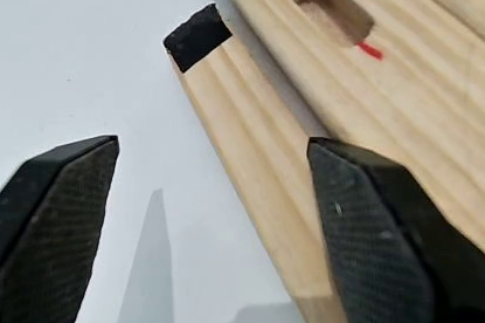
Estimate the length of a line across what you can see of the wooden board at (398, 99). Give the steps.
True size ≈ 3.9 cm
Edges: (356, 143), (468, 28)
Size in the image = sqrt((468 - 356)^2 + (143 - 28)^2) = 161 px
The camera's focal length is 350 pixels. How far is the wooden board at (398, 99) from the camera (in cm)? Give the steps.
Depth = focal length * true size / size in the image = 350 * 3.9 / 161 = 8.5 cm
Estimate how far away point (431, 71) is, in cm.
8.8
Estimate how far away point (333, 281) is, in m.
0.085
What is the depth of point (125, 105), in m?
0.150
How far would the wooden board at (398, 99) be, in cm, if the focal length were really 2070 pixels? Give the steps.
Depth = focal length * true size / size in the image = 2070 * 3.9 / 161 = 50.1 cm
